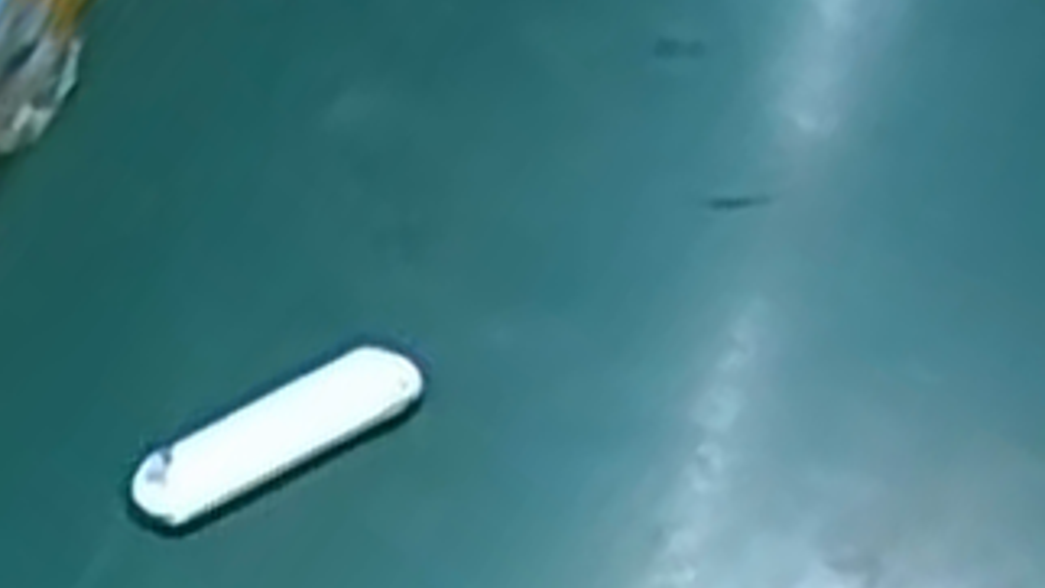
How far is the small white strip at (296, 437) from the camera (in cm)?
46.0
